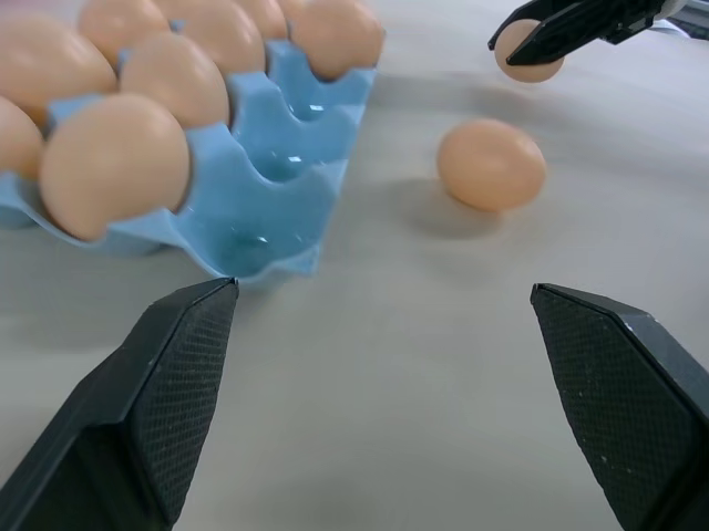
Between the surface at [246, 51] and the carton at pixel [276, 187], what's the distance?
7.8 centimeters.
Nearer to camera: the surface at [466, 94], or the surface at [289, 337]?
The surface at [289, 337].
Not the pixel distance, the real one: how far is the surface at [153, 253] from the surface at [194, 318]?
9.0 centimeters.
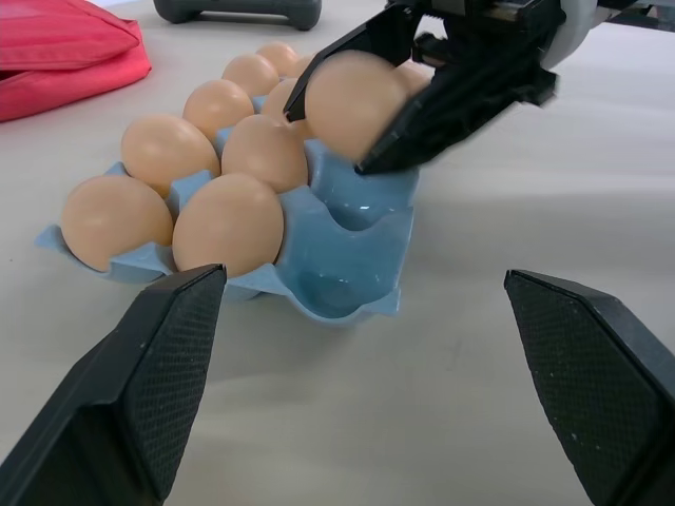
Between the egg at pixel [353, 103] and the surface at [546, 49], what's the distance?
8.0 centimeters.
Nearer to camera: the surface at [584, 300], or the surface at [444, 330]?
The surface at [584, 300].
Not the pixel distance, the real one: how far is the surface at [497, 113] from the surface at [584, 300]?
11.1 centimeters.
